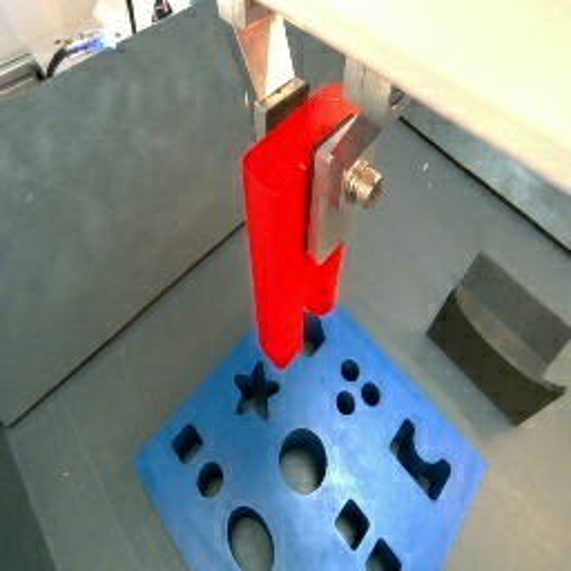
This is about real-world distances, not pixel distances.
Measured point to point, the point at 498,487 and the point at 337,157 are 0.363 m apart.
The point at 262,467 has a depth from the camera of 0.309 m.
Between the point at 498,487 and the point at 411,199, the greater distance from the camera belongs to the point at 411,199.
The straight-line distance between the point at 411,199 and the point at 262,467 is 0.374 m.
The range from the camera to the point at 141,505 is 0.338 m.
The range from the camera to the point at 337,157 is 0.116 m.
